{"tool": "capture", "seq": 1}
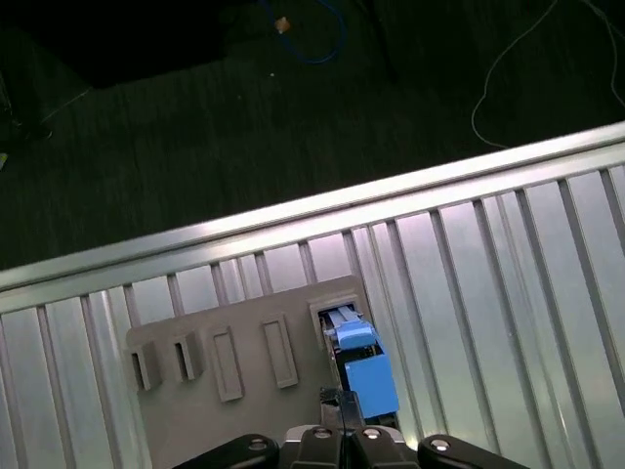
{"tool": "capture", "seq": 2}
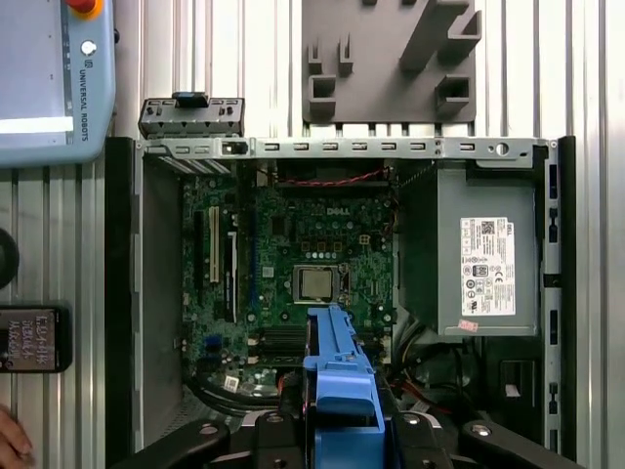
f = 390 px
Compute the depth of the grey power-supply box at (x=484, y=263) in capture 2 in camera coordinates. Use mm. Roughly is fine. 303 mm
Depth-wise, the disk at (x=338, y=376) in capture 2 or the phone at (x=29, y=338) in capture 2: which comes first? the disk
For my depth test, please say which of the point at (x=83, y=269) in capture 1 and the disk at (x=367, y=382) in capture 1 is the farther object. the point at (x=83, y=269) in capture 1
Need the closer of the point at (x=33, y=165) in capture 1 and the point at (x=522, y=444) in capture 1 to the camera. the point at (x=522, y=444) in capture 1
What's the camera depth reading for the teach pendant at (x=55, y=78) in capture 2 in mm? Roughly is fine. 430 mm
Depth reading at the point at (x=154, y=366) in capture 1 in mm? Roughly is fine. 317 mm
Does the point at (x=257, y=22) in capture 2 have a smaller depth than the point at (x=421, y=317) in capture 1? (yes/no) no
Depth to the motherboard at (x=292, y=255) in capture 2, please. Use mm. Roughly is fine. 444 mm
